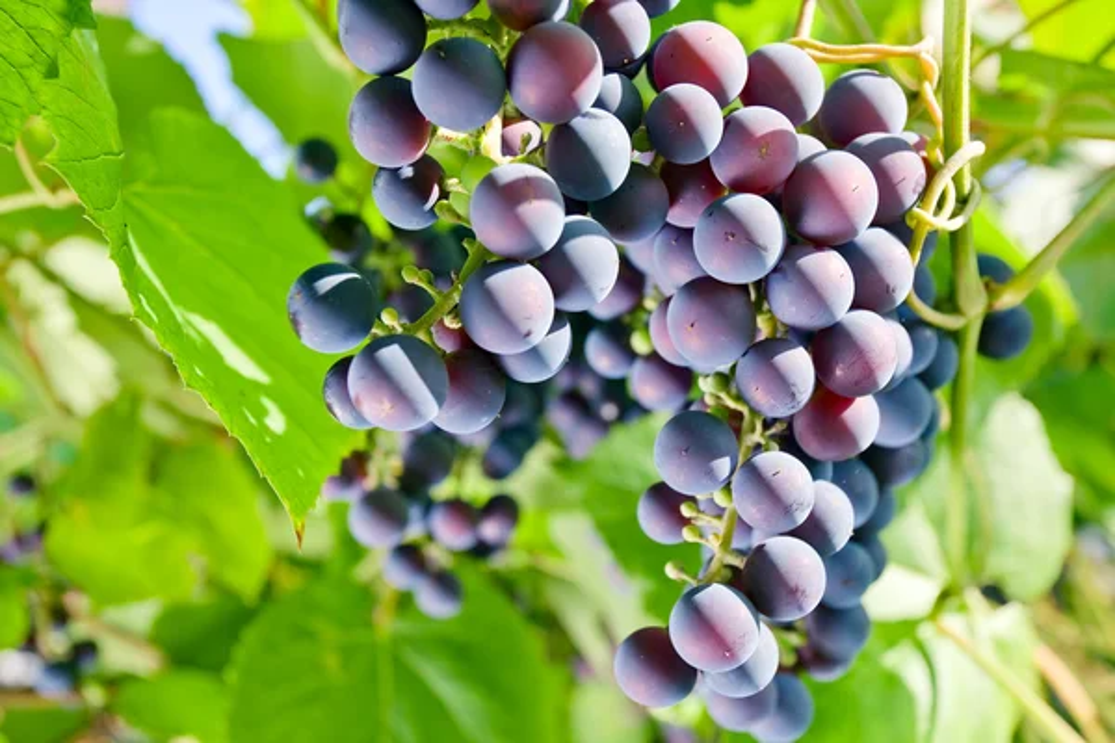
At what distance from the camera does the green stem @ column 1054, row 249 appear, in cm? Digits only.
28.8

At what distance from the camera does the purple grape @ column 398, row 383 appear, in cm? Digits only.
22.5

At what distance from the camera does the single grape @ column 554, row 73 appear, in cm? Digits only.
22.3

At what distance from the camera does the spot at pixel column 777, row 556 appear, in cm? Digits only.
25.0

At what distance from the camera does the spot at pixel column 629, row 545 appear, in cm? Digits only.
38.0

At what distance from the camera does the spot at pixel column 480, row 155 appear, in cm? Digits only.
23.7

